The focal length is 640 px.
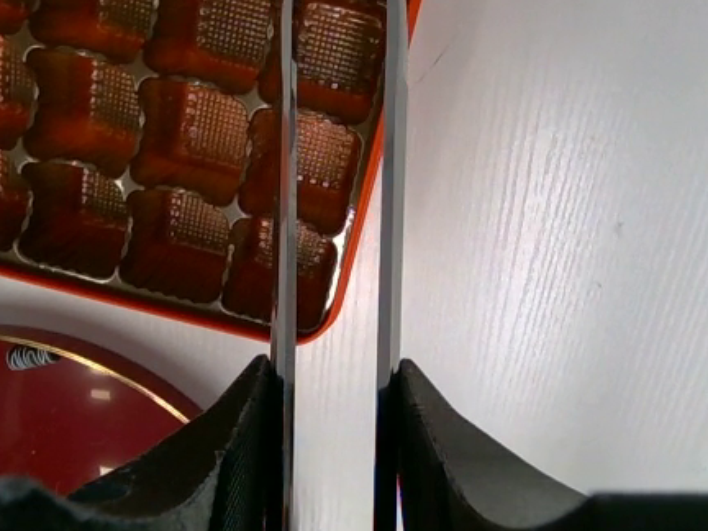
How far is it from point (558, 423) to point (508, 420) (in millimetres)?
25

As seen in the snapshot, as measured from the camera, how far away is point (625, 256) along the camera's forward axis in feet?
0.97

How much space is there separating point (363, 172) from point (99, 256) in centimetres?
12.0

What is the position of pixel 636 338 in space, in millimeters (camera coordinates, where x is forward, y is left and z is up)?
(310, -137, -35)

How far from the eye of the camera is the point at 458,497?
0.07 metres

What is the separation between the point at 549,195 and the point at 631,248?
0.152 feet

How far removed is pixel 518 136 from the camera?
0.921 ft

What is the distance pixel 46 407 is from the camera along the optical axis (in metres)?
0.34

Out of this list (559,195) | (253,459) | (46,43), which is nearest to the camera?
(253,459)

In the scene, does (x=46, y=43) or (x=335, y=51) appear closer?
(x=46, y=43)

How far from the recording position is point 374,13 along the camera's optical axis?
0.859ft

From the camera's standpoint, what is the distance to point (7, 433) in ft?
1.15

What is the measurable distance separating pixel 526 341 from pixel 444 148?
104 mm

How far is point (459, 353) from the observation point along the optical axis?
1.048 ft

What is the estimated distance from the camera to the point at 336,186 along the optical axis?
279 millimetres

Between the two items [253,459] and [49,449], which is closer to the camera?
[253,459]

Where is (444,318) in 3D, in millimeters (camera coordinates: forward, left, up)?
(314, -44, -26)

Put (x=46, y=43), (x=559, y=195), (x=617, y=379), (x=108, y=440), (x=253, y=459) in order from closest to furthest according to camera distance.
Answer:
(x=253, y=459), (x=46, y=43), (x=559, y=195), (x=617, y=379), (x=108, y=440)

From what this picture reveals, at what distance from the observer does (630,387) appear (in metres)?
0.32

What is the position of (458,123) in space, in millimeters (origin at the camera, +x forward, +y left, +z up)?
(280, -45, 61)

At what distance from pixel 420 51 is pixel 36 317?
0.759ft

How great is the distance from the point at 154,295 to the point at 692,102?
23.7cm
